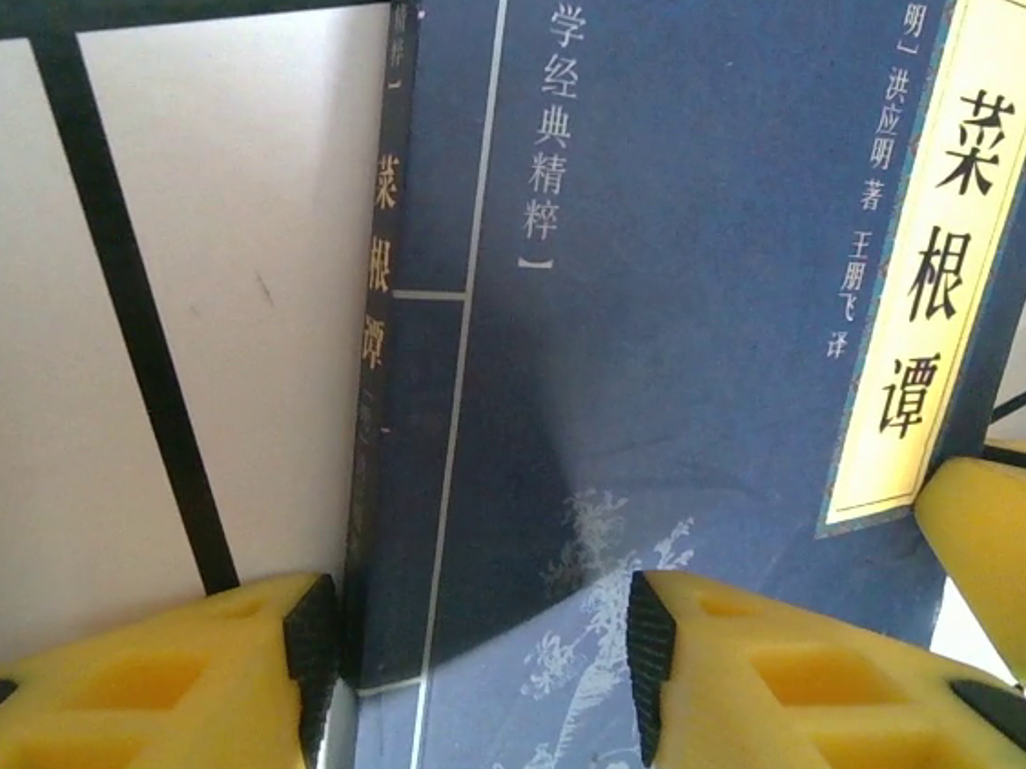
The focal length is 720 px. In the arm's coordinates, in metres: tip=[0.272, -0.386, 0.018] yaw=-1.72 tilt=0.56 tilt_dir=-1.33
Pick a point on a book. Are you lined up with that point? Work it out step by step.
Book: pixel (717, 172)
Spot straight below the gripper: (479, 603)
Error right in the picture ~ 0.032 m
Error up in the picture ~ 0.054 m
Picture right, in the arm's axes = (cos(yaw), sin(yaw)) = (cos(-1.72), sin(-1.72)) = (-0.149, -0.989)
Picture up, in the arm's axes = (-sin(yaw), cos(yaw)) = (0.989, -0.149)
Move = error right * picture right + error up * picture up = 0.032 * (-0.149, -0.989) + 0.054 * (0.989, -0.149) = (0.049, -0.040) m
Goal = tip + move = (0.272, -0.386) + (0.049, -0.040) = (0.321, -0.426) m
Distance to move = sqrt(0.049**2 + (-0.040)**2) = 0.063 m
Lined up (within 0.02 m)? 0.063 >= 0.02, so no
